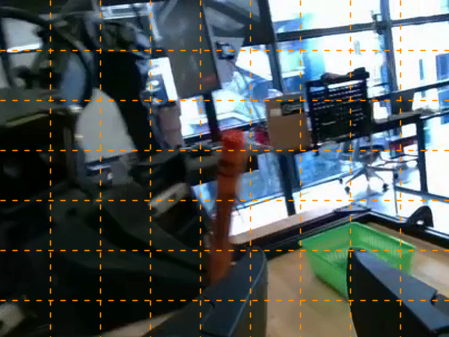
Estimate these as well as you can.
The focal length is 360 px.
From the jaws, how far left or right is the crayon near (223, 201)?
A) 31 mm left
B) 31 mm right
A
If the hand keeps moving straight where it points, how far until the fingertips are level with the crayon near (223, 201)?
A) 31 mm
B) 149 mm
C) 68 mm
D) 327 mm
A
